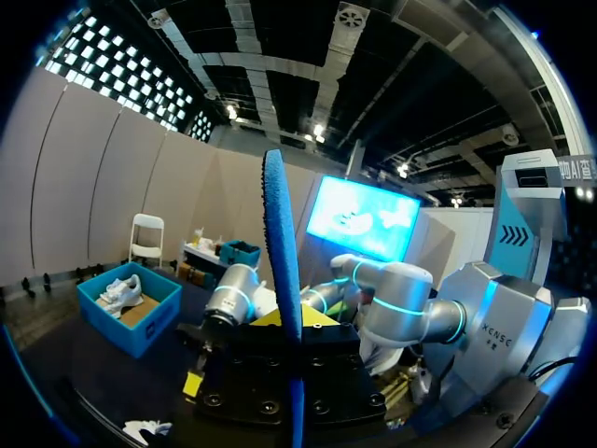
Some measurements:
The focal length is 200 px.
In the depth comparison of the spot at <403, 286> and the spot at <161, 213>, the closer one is the spot at <403, 286>.
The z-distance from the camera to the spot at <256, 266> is 1.98 m.
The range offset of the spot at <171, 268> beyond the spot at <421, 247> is 0.33 m.
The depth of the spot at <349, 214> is 1.91 m.
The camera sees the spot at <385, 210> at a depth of 1.70 m.
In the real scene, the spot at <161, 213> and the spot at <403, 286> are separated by 2.75 m, point to point.
